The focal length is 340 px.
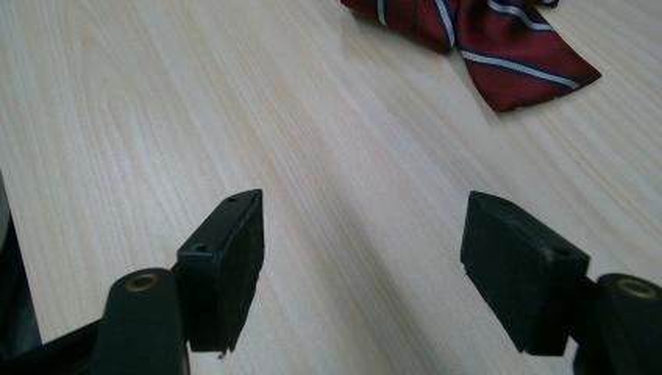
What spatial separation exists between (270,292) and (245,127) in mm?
89

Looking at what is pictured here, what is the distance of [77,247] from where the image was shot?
0.557ft

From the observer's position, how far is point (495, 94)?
17.6 cm

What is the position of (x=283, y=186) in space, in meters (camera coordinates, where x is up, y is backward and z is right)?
(0.000, -0.174, -0.024)

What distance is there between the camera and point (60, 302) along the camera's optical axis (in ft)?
0.53

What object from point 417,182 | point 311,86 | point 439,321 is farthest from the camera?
point 311,86

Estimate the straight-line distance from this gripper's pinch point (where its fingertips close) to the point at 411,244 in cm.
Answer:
6.0

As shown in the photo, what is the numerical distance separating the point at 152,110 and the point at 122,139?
2.3 centimetres

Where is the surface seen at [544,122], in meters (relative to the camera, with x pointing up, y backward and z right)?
(0.034, -0.177, 0.112)

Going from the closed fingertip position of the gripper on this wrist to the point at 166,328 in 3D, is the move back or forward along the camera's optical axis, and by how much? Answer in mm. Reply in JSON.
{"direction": "back", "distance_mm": 59}

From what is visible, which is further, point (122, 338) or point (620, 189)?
point (620, 189)

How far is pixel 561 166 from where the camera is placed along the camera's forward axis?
0.17m

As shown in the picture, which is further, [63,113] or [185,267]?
[63,113]

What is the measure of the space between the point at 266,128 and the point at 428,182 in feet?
0.30

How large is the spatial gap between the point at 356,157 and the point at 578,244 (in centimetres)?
11.2

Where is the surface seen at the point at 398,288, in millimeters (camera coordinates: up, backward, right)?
(-46, -155, 31)

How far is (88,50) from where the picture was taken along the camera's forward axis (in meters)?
0.21

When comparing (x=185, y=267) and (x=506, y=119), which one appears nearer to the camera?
(x=185, y=267)

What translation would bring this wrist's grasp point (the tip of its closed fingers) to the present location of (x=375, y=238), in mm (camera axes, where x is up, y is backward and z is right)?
(-18, -51, 13)

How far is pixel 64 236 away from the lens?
172mm

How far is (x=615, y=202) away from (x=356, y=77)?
14.4cm

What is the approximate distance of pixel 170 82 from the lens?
0.20 metres

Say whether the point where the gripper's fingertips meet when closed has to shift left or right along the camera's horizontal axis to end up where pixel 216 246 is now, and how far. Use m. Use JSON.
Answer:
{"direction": "left", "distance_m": 0.032}

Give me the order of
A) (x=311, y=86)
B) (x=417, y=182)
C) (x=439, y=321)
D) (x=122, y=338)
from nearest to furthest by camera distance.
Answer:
(x=122, y=338) < (x=439, y=321) < (x=417, y=182) < (x=311, y=86)

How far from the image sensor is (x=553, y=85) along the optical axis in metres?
0.17

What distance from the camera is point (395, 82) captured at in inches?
7.44

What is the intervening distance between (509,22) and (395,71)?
6.8 cm
